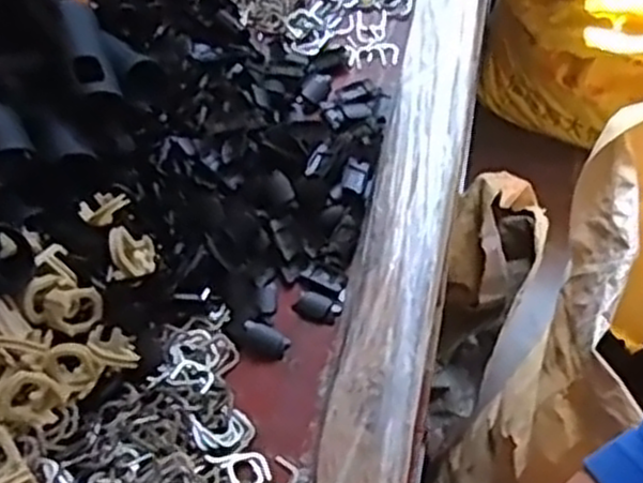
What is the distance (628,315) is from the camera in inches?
36.33

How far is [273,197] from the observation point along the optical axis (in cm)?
46.9

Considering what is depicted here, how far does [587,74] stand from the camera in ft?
3.823

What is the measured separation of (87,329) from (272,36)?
0.241 metres

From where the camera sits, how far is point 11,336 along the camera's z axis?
0.404 metres

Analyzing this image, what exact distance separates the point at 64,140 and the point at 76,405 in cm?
14.9

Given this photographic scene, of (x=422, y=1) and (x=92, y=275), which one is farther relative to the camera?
(x=422, y=1)

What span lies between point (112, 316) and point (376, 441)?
0.478ft

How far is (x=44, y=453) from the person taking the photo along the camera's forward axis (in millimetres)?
383

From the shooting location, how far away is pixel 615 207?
571mm

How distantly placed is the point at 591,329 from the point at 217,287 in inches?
9.94

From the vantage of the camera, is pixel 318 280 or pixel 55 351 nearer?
pixel 55 351

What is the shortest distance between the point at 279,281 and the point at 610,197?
0.267 m

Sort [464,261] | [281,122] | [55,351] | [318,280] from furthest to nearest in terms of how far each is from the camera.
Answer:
[464,261]
[281,122]
[318,280]
[55,351]

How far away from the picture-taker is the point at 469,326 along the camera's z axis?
3.228ft

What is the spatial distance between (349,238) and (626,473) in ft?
0.706

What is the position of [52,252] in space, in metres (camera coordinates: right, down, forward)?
(-0.132, 0.007, 0.434)

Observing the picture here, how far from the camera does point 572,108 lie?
122.9cm

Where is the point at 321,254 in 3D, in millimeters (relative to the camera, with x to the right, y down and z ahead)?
(1, 8, 456)

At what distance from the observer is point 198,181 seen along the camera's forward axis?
46.6 cm

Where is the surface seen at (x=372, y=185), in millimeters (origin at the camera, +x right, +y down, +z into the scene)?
(30, -31, 468)

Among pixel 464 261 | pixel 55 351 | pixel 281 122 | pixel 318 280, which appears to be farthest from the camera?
pixel 464 261
